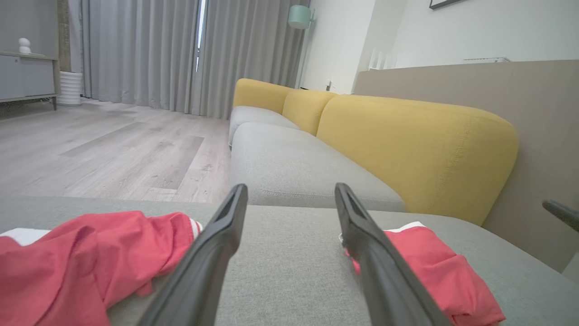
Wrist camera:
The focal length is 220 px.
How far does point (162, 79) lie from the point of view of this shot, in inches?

121.9 inches

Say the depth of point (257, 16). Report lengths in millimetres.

3119 millimetres

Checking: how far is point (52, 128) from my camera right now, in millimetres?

1602 millimetres

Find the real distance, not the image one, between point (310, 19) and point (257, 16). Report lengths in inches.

32.1 inches

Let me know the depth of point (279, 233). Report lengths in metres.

0.343 metres

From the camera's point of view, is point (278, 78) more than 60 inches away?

Yes

